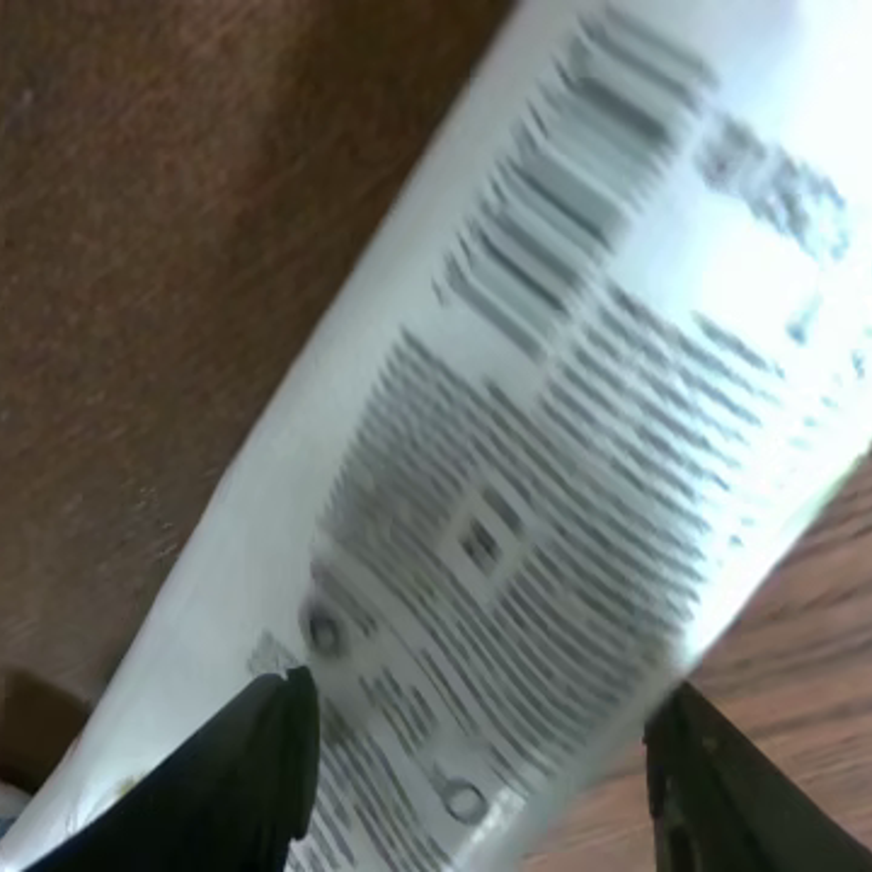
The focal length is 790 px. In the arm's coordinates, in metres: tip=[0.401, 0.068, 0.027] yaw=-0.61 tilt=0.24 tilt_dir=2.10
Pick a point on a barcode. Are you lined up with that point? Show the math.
Barcode: at (601, 132)
Where the gripper would land: (467, 703)
Offset right in the image ≈ 0.012 m
Offset up in the image ≈ 0.067 m
Image right, in the arm's axes = (cos(yaw), sin(yaw)) = (cos(-0.61), sin(-0.61)) = (0.820, -0.573)
Image up, in the arm's axes = (-sin(yaw), cos(yaw)) = (0.573, 0.820)
Move = offset right × image right + offset up × image up = 0.012 × (0.820, -0.573) + 0.067 × (0.573, 0.820) = (0.048, 0.048) m
Goal = tip + move = (0.401, 0.068) + (0.048, 0.048) = (0.449, 0.116) m
Length of the move = √(0.048² + 0.048²) = 0.068 m
Lined up (within 0.02 m)? 0.068 ≥ 0.02, so no
